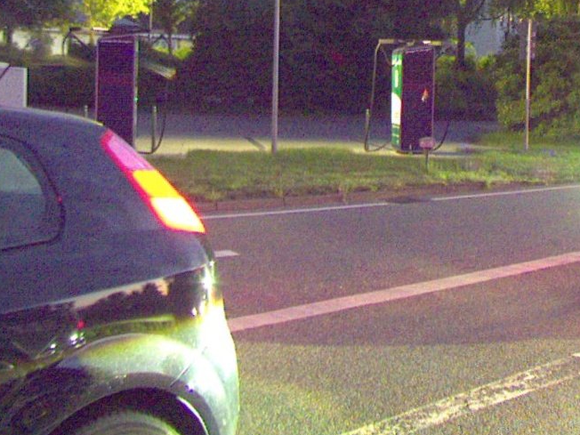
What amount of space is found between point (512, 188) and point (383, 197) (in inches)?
102

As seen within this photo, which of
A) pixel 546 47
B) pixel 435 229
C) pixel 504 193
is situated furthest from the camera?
pixel 546 47

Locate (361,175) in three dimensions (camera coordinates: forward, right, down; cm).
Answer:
(1417, 116, -65)

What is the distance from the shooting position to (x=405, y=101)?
59.9ft

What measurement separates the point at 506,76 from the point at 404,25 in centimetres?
1431

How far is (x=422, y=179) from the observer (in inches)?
537

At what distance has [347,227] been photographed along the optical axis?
979 centimetres

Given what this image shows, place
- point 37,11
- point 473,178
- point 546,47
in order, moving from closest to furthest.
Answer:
1. point 473,178
2. point 546,47
3. point 37,11

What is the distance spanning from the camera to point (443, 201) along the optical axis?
1215 centimetres

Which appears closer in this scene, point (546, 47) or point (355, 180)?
point (355, 180)

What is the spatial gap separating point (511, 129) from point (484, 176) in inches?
403

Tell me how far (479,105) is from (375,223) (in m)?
30.9

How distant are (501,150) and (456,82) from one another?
2425cm

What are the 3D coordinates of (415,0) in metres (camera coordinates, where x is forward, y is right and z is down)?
(36.67, 5.35, -8.82)

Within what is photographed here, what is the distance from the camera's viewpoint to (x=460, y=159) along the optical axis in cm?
1724

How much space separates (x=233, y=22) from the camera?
34.3 metres

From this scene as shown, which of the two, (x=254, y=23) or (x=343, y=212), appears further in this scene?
(x=254, y=23)

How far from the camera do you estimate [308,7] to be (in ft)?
117

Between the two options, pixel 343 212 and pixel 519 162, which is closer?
pixel 343 212

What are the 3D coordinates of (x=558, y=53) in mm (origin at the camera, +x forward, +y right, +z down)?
(22933, 7082, -4142)

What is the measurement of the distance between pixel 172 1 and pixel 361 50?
74.8 feet

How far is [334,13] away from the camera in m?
37.0

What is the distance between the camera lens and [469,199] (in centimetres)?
1234
